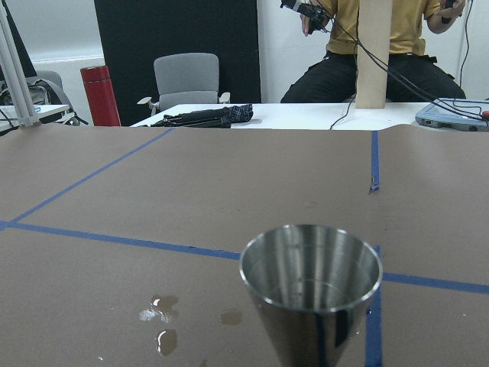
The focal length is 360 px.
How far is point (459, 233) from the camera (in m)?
0.33
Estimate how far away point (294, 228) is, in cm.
14.0
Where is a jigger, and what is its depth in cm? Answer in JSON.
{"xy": [311, 277], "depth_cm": 14.2}
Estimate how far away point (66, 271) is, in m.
0.33
